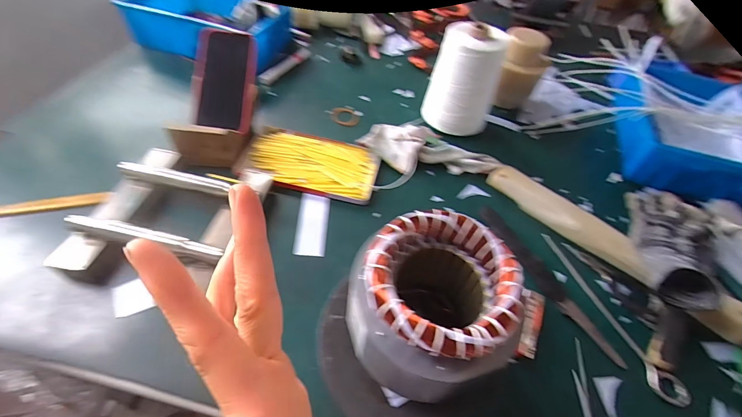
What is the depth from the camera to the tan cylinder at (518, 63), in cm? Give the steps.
Edges: (528, 27), (514, 109)
Real span parallel to the image plane ≈ 15.8 cm
Span in the image = √((528 − 514)² + (109 − 27)²) = 83 px
Focal length ≈ 350 px
Distance from the camera = focal length × real span ÷ span in the image = 350 × 15.8 ÷ 83 = 66.6 cm
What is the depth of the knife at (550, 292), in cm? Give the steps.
Edges: (488, 207), (618, 366)
Real span parallel to the image plane ≈ 26.9 cm
Span in the image = √((618 − 488)² + (366 − 207)²) = 205 px
Distance from the camera = focal length × real span ÷ span in the image = 350 × 26.9 ÷ 205 = 45.9 cm
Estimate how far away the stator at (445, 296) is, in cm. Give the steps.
Edges: (434, 208), (434, 403)
Real span parallel to the image plane ≈ 18.7 cm
Span in the image = 403 − 208 = 195 px
Distance from the camera = focal length × real span ÷ span in the image = 350 × 18.7 ÷ 195 = 33.6 cm
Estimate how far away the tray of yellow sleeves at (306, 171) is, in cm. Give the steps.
Edges: (244, 150), (376, 180)
Real span parallel to the image plane ≈ 21.1 cm
Span in the image = √((376 − 244)² + (180 − 150)²) = 135 px
Distance from the camera = focal length × real span ÷ span in the image = 350 × 21.1 ÷ 135 = 54.7 cm
